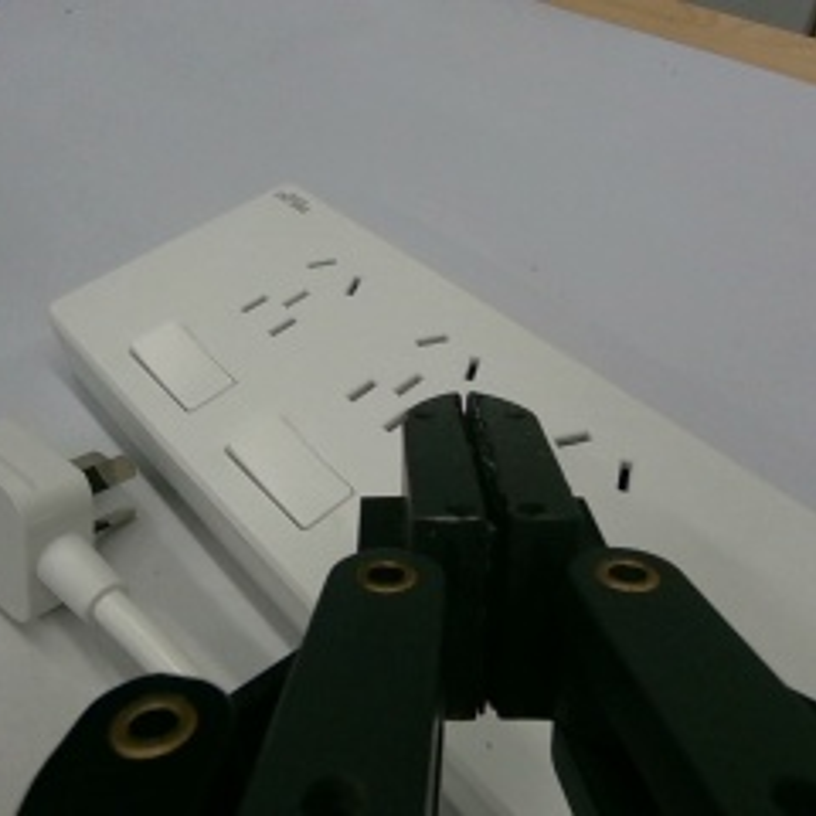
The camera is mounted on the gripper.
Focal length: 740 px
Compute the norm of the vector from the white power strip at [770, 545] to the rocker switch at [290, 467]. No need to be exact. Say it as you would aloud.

four inches

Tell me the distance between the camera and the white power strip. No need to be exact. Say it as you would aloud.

six inches

